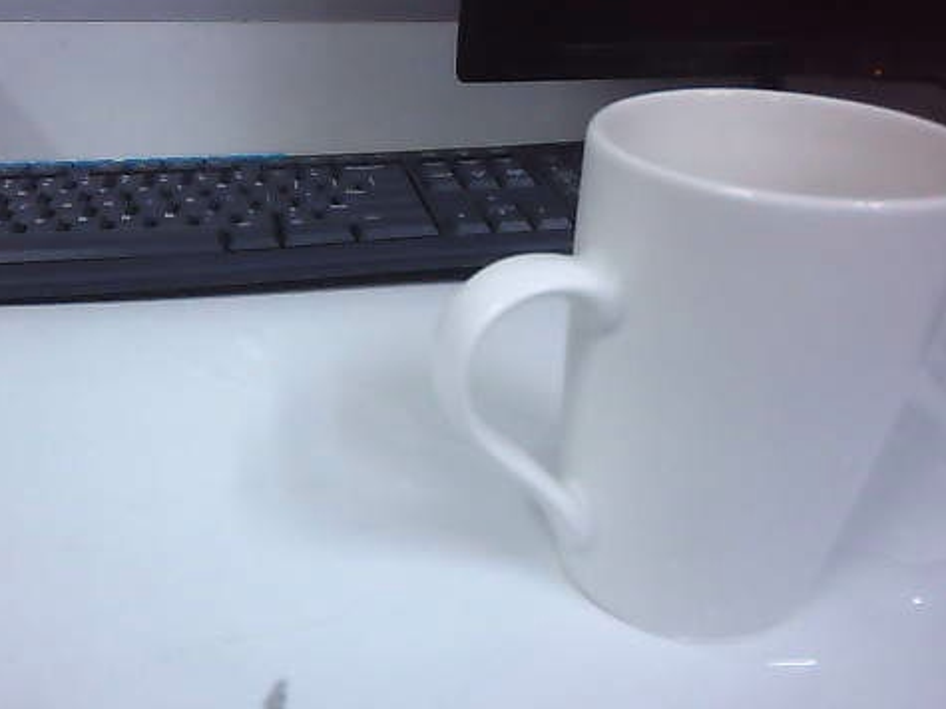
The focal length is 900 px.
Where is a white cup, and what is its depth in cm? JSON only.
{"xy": [777, 243], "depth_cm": 17.3}
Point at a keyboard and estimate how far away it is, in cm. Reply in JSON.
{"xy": [146, 228], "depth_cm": 40.7}
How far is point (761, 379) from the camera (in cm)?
18.9
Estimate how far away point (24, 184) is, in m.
0.457
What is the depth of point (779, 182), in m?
0.238
